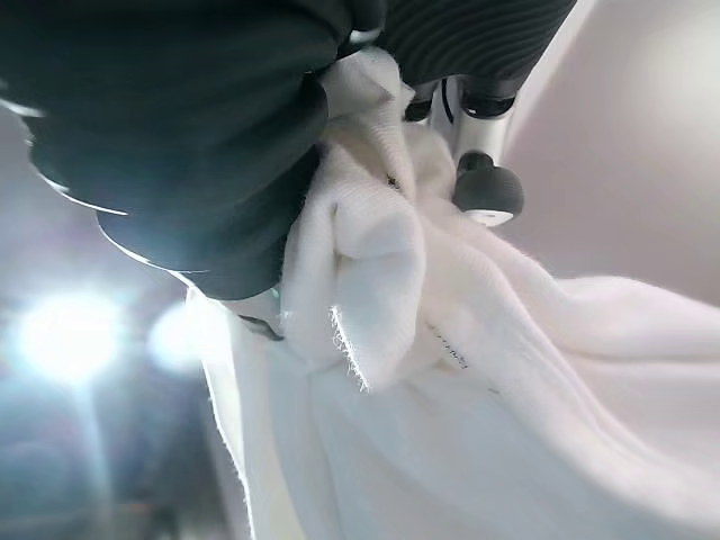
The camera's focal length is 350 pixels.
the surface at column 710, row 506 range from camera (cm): 8
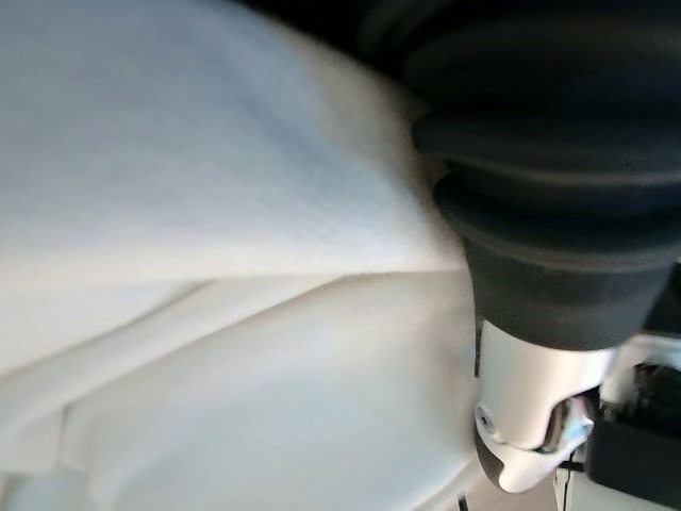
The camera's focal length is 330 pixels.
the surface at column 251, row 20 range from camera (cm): 6
